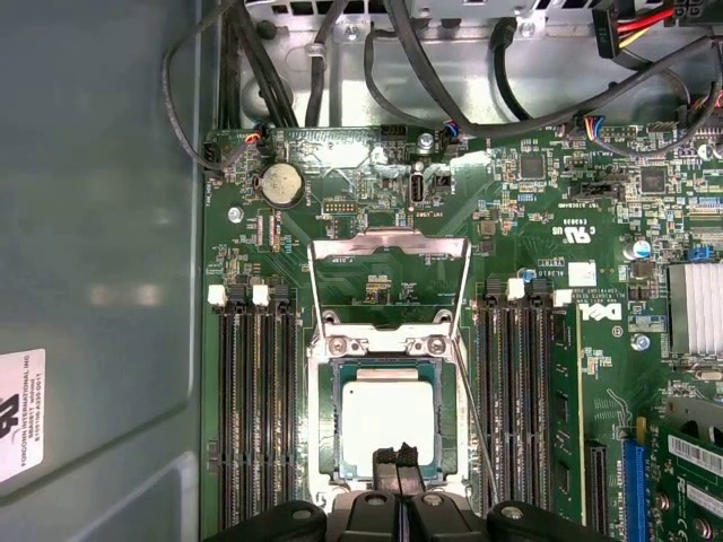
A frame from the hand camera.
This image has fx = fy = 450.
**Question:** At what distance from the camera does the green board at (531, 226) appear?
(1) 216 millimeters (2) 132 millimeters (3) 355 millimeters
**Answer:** (1)

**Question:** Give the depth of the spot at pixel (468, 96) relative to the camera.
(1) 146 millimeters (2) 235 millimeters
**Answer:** (2)

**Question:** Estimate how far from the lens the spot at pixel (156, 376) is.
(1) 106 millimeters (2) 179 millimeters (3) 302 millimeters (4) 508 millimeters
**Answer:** (2)

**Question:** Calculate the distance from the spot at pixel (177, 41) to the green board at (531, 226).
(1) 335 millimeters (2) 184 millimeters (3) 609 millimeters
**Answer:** (2)

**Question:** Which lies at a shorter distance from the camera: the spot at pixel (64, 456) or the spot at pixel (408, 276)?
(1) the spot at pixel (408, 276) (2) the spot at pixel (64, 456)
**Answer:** (2)

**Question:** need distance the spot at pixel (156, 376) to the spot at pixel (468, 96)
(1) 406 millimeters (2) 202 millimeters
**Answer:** (2)

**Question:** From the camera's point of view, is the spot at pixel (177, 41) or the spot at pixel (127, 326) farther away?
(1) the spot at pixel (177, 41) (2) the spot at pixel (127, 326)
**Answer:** (1)

